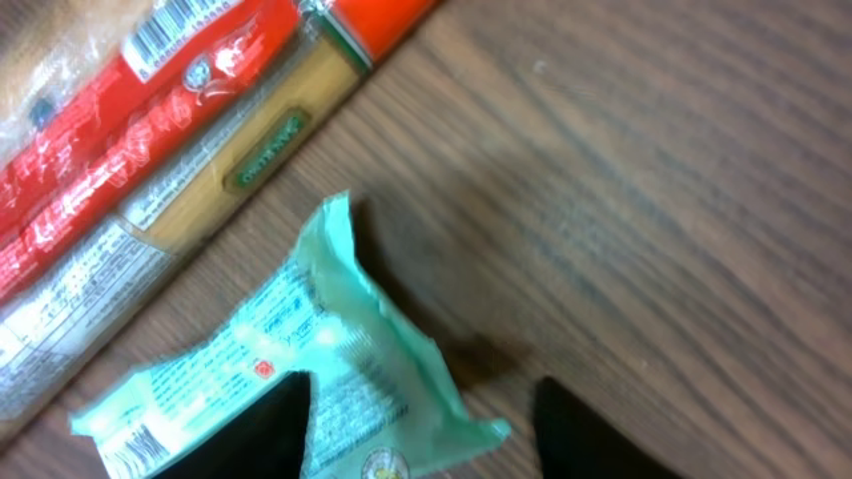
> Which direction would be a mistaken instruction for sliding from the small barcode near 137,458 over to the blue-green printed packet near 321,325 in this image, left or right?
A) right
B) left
B) left
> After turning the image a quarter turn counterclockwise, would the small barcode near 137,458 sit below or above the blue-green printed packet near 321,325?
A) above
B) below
B) below
